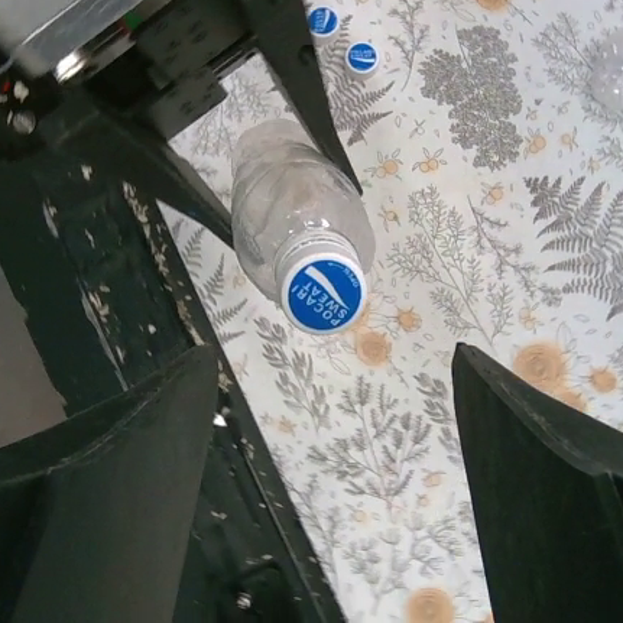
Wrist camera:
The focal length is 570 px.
> Pulling the floral table cloth at (531,207) toward the side edge of the photo it's farthest from: right or left?
left
> If the camera rolled a half turn around its lens axis, which side of the image would the floral table cloth at (531,207) be on, left or right?
left
